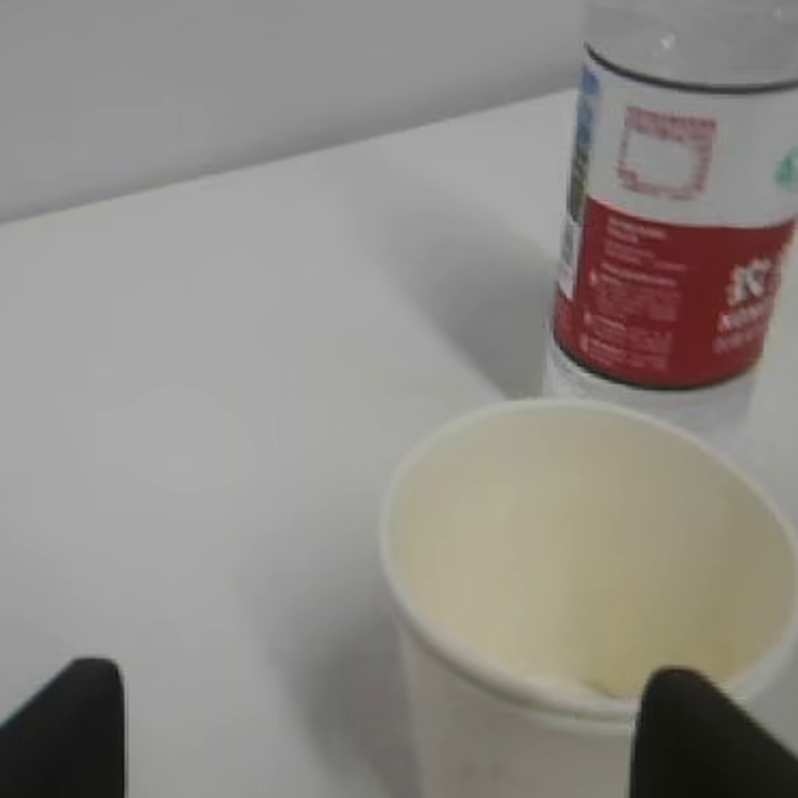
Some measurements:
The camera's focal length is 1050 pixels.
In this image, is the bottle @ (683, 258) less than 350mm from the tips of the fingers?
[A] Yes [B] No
A
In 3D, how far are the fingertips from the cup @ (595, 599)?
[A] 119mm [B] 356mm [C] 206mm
A
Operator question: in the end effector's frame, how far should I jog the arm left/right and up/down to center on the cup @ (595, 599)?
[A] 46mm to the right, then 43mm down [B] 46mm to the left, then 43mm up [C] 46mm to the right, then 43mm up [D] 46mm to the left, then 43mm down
A
